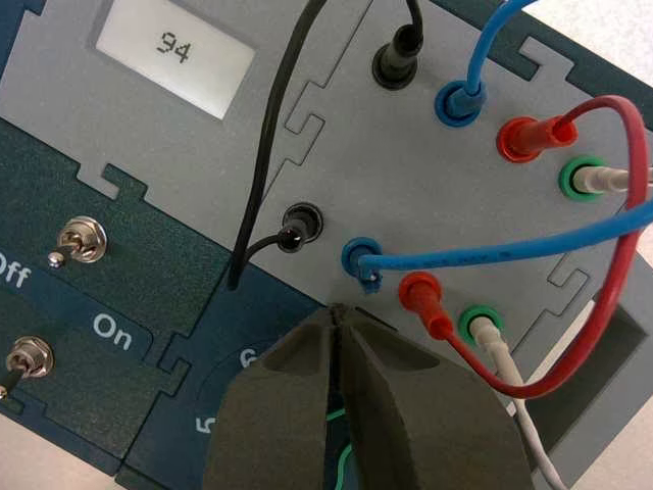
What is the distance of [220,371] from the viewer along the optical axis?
15.6cm

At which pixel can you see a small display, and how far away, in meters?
(176, 49), 0.137 meters

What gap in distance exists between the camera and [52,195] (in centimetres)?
14.8

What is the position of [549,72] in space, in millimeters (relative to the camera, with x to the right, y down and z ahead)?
(66, -51, 132)

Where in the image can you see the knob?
(341, 448)

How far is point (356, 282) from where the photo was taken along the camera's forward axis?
0.15 metres

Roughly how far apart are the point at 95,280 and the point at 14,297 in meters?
0.03

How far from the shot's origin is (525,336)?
0.15 m

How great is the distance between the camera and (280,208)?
14.4cm

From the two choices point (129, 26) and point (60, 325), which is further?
point (60, 325)

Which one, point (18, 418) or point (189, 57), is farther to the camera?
point (18, 418)

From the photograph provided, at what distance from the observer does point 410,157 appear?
13.9 centimetres

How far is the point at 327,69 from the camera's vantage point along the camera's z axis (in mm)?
135

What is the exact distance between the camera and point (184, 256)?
0.15 meters

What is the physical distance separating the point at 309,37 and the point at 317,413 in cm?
11.5

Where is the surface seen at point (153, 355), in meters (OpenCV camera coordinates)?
(-0.064, 0.041, 0.157)

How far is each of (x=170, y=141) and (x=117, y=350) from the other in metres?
0.08

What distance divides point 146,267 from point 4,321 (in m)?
0.06

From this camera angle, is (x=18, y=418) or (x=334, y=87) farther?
(x=18, y=418)
